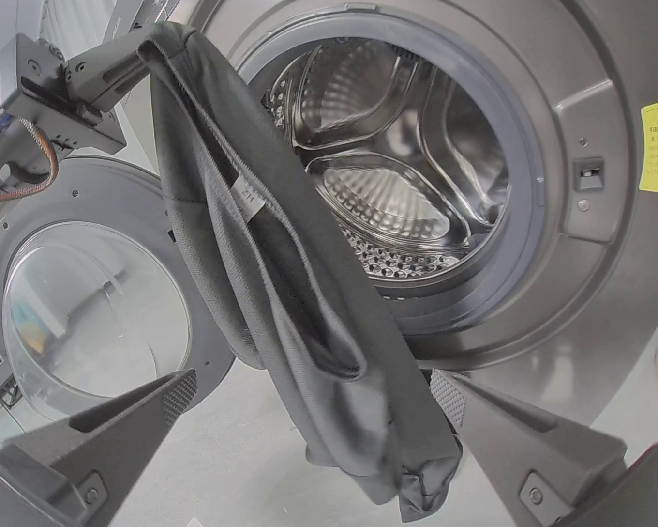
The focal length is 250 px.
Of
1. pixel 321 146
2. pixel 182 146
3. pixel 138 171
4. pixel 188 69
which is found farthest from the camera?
pixel 321 146

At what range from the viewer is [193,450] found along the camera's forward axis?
556 millimetres

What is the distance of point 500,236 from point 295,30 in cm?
25.5

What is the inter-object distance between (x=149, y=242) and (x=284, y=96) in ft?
1.29

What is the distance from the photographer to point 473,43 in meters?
0.11

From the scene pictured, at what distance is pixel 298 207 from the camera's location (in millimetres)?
134

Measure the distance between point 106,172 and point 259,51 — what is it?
0.24m

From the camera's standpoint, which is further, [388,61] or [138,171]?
[388,61]

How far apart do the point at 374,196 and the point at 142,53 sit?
506mm

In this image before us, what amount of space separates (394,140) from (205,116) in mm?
407

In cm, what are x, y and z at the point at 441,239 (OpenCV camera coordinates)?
(24.9, -5.1, 53.0)

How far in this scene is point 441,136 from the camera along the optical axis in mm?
391

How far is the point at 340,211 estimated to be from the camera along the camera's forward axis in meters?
0.61

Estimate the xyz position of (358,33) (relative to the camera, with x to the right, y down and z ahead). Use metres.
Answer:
(0.023, -0.150, 0.127)

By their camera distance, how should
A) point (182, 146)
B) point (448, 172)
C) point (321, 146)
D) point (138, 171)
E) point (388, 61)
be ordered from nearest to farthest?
point (182, 146), point (138, 171), point (388, 61), point (448, 172), point (321, 146)

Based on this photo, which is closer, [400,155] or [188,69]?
[188,69]

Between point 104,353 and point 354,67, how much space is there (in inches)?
26.04

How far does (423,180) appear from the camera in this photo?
0.46 meters

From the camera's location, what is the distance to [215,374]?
0.38 m

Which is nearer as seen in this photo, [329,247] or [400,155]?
[329,247]

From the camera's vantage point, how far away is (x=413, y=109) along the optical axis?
0.38 meters

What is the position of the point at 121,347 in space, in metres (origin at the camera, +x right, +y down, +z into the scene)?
(-0.323, 0.139, 0.311)

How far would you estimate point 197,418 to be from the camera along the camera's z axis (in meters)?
0.63
